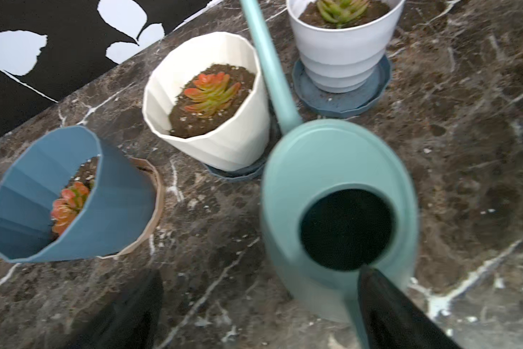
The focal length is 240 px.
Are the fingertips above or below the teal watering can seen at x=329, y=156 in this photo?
below
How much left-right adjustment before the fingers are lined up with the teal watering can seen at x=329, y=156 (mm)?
right: 41
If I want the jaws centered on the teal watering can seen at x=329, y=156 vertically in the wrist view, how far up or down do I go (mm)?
up: 19
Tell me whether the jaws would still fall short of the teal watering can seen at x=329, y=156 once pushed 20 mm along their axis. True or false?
true
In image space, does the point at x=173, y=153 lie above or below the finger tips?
above
